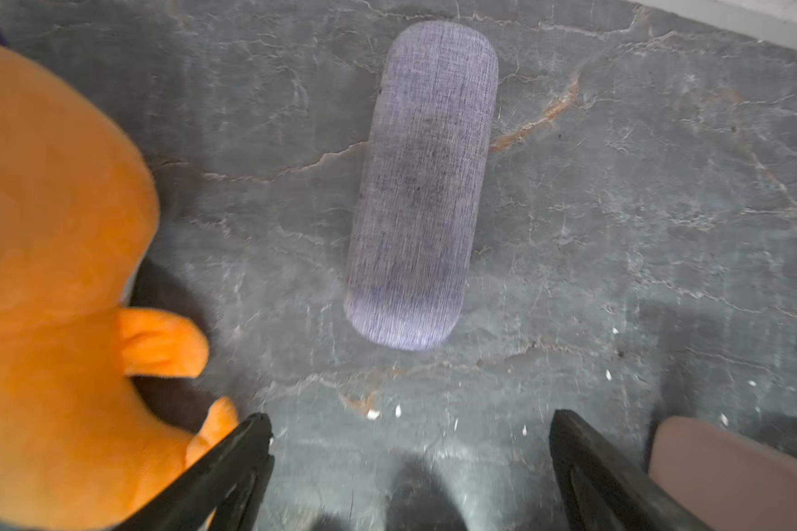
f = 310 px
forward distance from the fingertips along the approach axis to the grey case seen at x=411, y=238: 3 in
